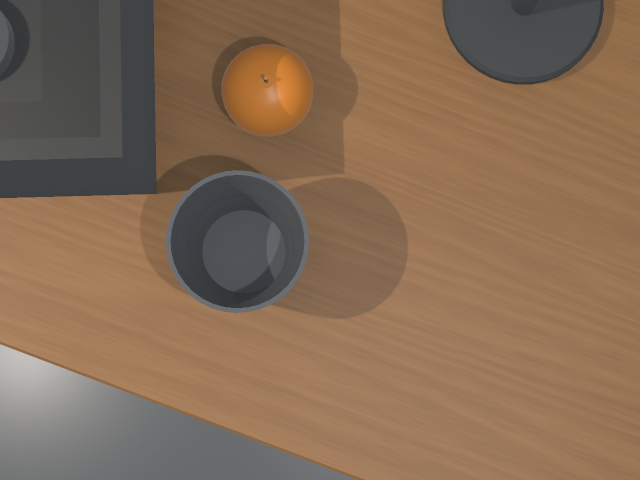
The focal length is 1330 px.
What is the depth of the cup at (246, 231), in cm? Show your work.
Physical size ≈ 9.1 cm
Edge pixels: (187, 291), (287, 191)
Apparent size = √((287 − 187)² + (291 − 191)²) = 141 px
Distance = focal length × physical size / apparent size = 1330 × 9.1 / 141 = 85.8 cm
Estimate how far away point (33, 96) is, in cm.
94.1
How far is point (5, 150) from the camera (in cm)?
76.9
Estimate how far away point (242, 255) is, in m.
0.931
